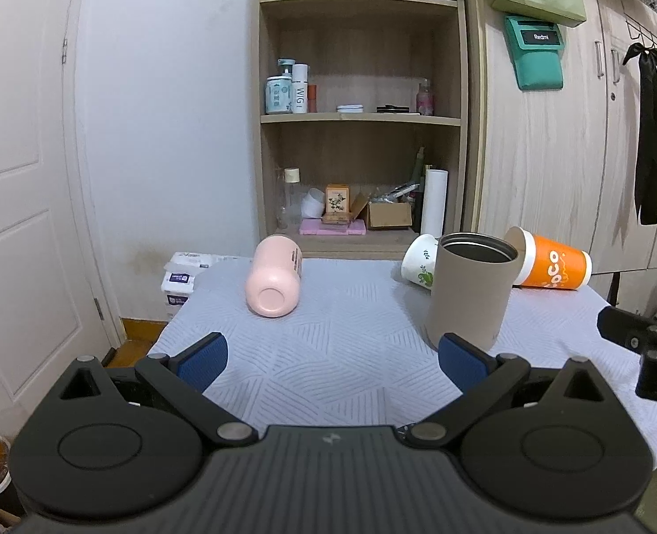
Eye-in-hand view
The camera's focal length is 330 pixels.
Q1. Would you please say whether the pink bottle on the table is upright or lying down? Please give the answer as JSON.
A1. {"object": "pink bottle", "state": "lying down"}

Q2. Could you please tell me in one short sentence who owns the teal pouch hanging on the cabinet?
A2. I can't tell from the photo who owns the teal pouch.

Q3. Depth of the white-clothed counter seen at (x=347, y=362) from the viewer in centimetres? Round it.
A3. 29

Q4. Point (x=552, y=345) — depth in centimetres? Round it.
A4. 29

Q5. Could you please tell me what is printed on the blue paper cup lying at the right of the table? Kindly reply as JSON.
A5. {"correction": "The paper cup lying at the right of the table is orange and white, not blue", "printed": "a white round logo on the orange part"}

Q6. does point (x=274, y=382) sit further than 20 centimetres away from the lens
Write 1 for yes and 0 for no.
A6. 1

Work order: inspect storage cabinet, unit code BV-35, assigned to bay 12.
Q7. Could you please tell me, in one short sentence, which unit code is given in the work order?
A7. The unit code in the work order is BV-35.

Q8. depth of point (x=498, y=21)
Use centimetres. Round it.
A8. 49

